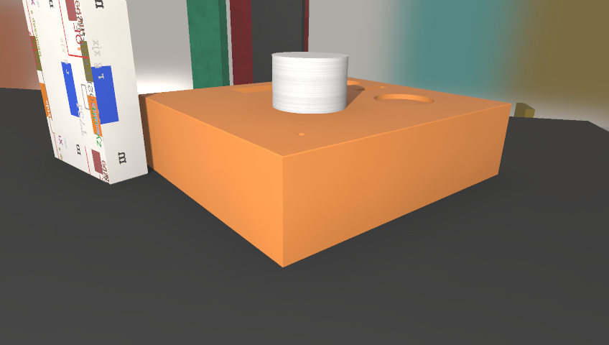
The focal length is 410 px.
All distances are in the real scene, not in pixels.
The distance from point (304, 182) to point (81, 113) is 7.8 in.
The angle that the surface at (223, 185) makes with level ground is 90 deg.
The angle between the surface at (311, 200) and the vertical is 0 deg.
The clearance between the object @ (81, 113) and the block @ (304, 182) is 0.3 in.
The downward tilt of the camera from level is 21 deg.
